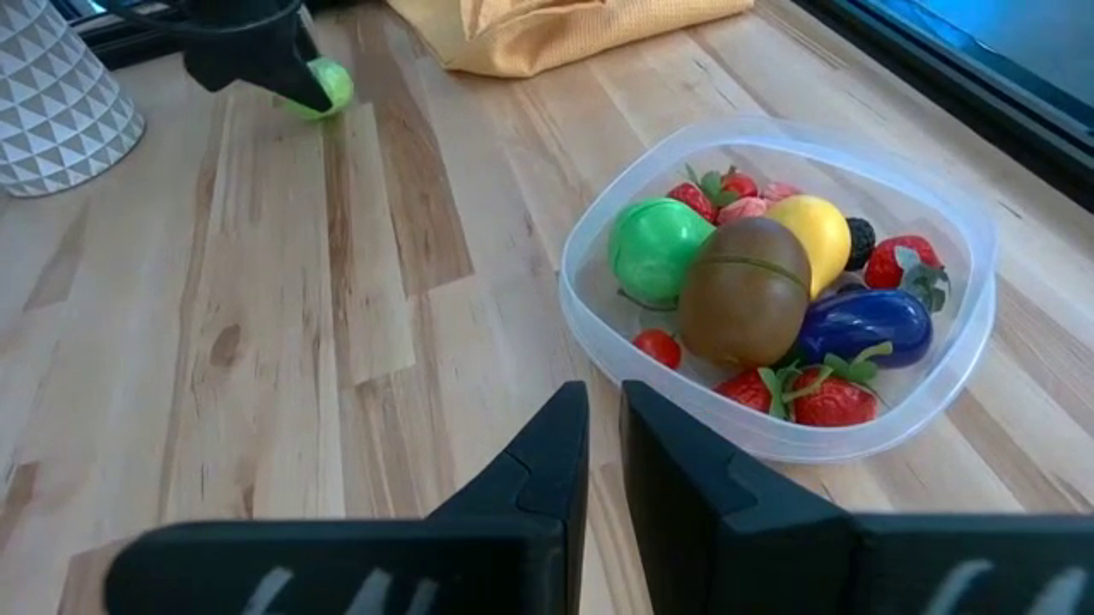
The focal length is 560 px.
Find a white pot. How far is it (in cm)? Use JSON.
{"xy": [70, 118], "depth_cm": 43.6}
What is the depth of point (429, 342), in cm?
30.9
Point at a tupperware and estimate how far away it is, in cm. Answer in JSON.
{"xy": [879, 187], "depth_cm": 28.5}
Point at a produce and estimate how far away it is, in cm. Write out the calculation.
Location: (804, 212)
Edge pixels: (795, 197), (837, 275)
Size in the image = sqrt((837 - 795)**2 + (275 - 197)**2) = 89 px
Actual size ~ 4.2 cm
Depth = focal length * actual size / size in the image = 560 * 4.2 / 89 = 26.4 cm
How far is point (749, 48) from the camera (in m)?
0.435
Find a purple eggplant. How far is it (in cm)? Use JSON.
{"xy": [864, 318], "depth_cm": 23.4}
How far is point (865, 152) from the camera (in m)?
0.347
